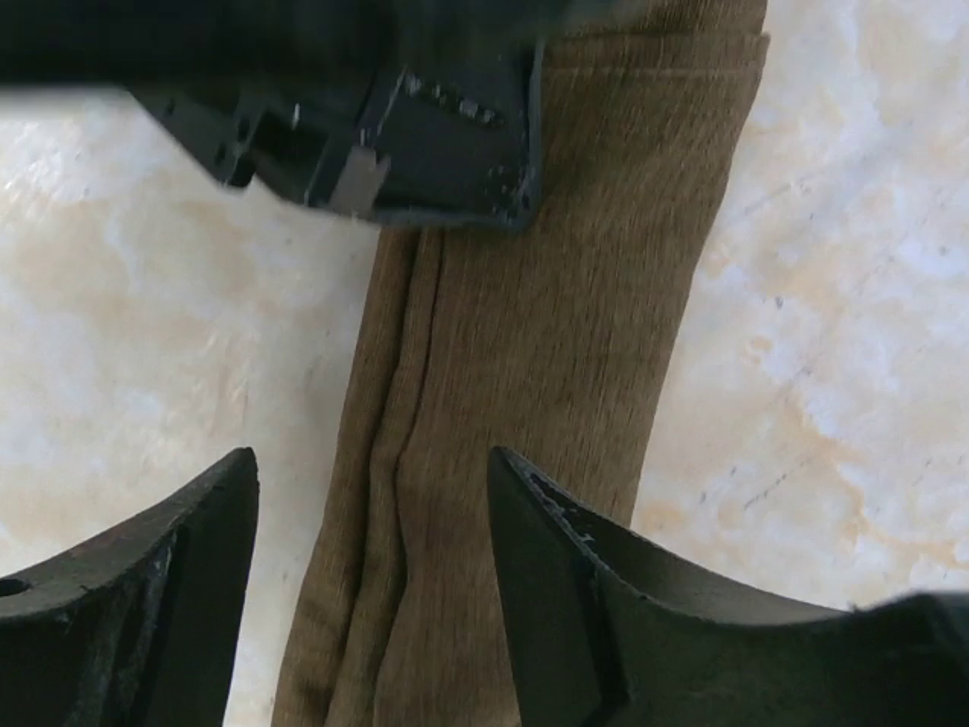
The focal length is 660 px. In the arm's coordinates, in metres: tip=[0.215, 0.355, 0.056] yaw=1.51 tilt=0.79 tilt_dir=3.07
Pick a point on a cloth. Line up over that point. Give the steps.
Cloth: at (516, 338)
Going straight down, the gripper lands at: (372, 439)
Error right in the picture ≈ 0.036 m
Error up in the picture ≈ 0.027 m
Picture right, in the arm's axes = (cos(yaw), sin(yaw)) = (cos(1.51), sin(1.51)) = (0.061, 0.998)
Picture up, in the arm's axes = (-sin(yaw), cos(yaw)) = (-0.998, 0.061)
Move = error right × picture right + error up × picture up = 0.036 × (0.061, 0.998) + 0.027 × (-0.998, 0.061) = (-0.025, 0.038) m
Goal = tip + move = (0.215, 0.355) + (-0.025, 0.038) = (0.190, 0.393) m
Length of the move = √((-0.025)² + 0.038²) = 0.045 m
Lined up to begin with (within 0.02 m)? 0.045 ≥ 0.02, so no
